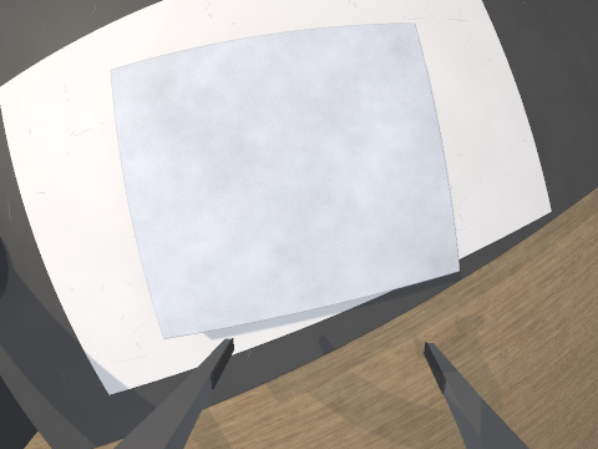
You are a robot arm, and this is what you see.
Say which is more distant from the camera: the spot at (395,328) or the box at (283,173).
The spot at (395,328), it's more distant.
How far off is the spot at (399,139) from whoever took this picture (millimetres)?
Maybe 235 millimetres.
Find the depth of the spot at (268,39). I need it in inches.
Maybe 9 inches.
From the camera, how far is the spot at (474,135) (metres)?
Maybe 0.30 metres.
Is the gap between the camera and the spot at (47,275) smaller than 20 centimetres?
no
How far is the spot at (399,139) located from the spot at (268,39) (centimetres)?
Estimated: 11 centimetres.
